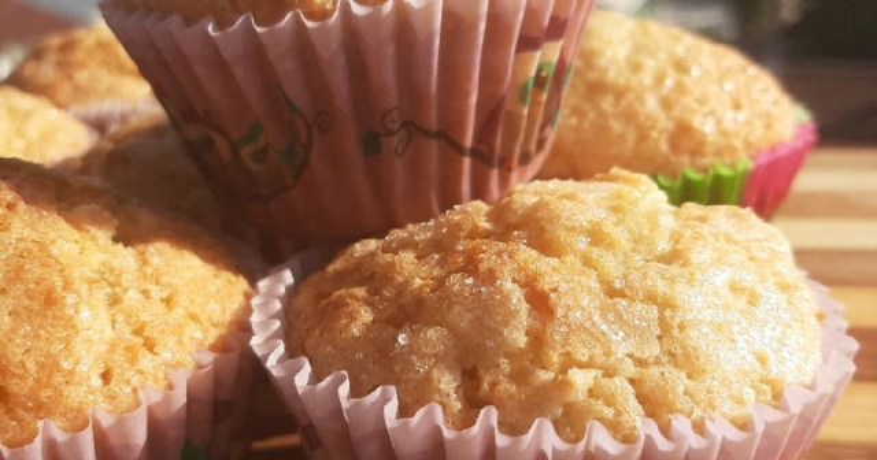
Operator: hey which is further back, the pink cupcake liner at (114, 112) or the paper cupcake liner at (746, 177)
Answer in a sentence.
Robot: The more distant is the pink cupcake liner.
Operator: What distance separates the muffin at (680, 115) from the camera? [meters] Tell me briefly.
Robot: Estimated at 0.238 metres.
